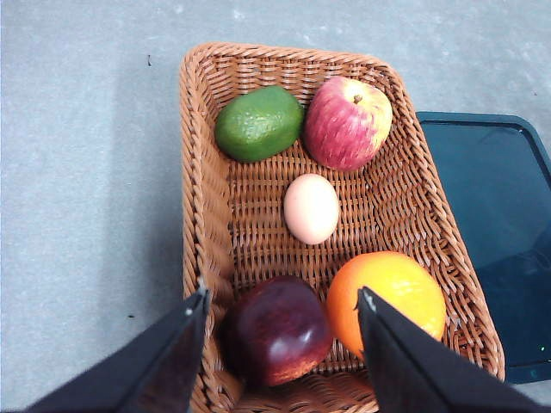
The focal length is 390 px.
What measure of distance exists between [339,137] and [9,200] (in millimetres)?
259

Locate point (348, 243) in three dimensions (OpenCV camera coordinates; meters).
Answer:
(0.052, 0.032, 0.330)

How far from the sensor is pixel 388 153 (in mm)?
349

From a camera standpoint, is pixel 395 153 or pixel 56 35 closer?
pixel 395 153

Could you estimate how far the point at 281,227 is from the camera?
0.32 metres

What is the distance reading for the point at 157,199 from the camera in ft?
1.06

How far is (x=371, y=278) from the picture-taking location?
254 mm

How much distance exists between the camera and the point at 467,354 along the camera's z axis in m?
0.26

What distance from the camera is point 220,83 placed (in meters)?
0.34

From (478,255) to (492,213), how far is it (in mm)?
54

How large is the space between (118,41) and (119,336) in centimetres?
29.2

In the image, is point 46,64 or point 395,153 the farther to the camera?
point 46,64

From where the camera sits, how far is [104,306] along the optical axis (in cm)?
27.7

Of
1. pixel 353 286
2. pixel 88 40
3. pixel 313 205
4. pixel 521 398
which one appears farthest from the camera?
pixel 88 40

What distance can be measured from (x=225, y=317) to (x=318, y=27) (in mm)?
375

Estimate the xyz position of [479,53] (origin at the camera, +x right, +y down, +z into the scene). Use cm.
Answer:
(25.4, -20.1, 51.8)

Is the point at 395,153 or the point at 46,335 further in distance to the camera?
the point at 395,153

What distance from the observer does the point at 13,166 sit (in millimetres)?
312

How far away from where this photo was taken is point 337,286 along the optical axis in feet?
0.87

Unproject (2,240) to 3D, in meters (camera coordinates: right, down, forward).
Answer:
(-0.206, 0.025, 0.284)

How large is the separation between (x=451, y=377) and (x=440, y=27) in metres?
0.55

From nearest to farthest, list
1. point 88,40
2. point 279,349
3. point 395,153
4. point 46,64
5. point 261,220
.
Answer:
point 279,349 → point 261,220 → point 395,153 → point 46,64 → point 88,40

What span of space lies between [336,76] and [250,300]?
8.95 inches
